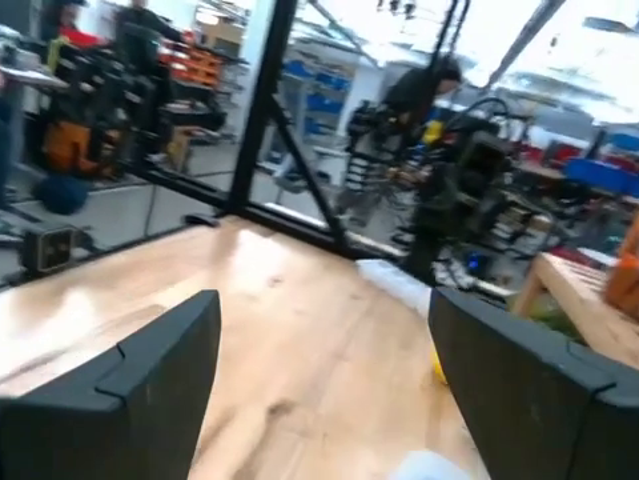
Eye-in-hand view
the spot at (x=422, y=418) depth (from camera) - 41 cm
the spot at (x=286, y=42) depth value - 74 cm
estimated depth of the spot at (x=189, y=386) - 8 cm
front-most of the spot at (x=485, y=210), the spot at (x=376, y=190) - the spot at (x=485, y=210)
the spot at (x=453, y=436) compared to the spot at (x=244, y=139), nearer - the spot at (x=453, y=436)
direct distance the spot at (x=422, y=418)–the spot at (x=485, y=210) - 27 cm
